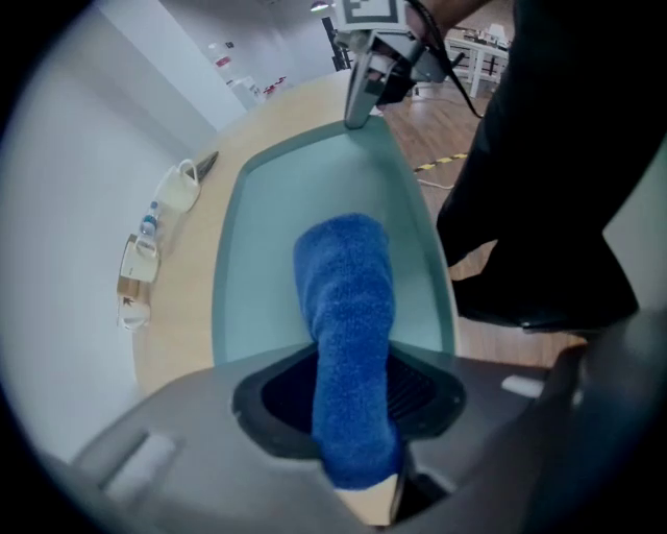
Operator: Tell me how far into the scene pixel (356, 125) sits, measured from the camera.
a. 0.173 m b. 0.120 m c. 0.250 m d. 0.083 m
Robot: a
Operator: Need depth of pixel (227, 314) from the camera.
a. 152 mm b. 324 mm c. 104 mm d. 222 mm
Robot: a
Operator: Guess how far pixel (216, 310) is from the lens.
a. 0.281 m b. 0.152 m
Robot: b
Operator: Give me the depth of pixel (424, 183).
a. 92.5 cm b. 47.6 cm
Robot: a
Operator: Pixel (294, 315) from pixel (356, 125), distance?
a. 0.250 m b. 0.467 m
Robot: a
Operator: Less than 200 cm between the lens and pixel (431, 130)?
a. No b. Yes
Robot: b
